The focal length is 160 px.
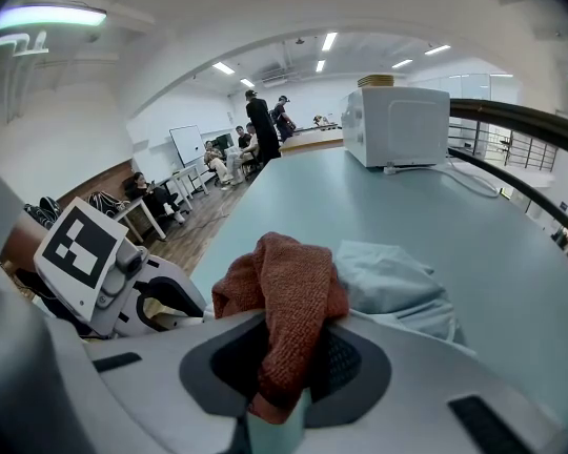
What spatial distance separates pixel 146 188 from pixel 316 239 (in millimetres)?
3104

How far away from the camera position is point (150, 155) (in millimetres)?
2568

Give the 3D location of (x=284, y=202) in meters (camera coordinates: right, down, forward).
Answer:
(0.001, -0.066, 0.418)

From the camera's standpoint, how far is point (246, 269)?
0.113 m

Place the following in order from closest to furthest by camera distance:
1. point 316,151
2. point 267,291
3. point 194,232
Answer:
point 267,291 < point 316,151 < point 194,232

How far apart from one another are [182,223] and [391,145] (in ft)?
9.846

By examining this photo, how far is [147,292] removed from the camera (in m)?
0.145

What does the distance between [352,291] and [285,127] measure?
4.400m

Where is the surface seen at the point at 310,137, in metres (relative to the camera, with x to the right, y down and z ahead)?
(0.283, -0.972, 1.577)

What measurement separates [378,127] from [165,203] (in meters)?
2.898

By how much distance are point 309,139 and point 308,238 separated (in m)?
1.491

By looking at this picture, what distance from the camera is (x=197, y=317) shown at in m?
0.161

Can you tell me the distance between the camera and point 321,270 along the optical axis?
0.092m

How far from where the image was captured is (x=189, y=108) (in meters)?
3.510

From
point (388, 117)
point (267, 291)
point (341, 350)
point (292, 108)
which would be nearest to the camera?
point (341, 350)

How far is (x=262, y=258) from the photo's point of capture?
0.111 m

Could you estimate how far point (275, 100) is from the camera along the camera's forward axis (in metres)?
4.793

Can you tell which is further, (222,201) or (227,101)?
(227,101)

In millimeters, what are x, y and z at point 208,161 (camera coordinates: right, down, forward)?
(-1872, -1644, 3622)

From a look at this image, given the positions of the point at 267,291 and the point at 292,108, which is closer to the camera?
the point at 267,291

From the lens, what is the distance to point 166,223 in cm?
276.6

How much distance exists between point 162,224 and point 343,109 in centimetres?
336.3

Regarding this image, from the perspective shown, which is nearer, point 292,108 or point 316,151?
point 316,151
